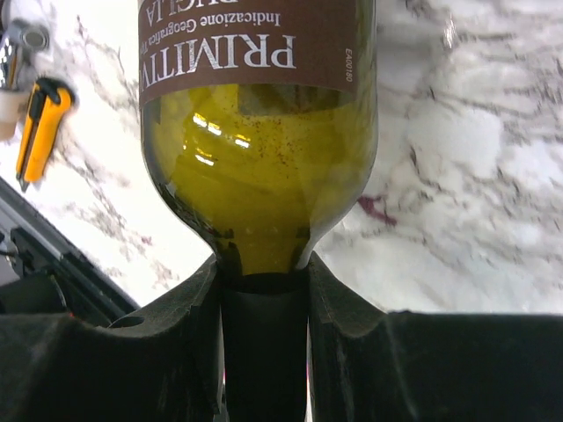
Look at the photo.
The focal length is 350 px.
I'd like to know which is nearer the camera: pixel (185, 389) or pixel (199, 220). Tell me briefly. I'd say pixel (185, 389).
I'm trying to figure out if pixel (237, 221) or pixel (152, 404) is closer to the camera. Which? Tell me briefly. The closer one is pixel (152, 404).
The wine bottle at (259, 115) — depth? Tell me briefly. Around 8.1 cm.
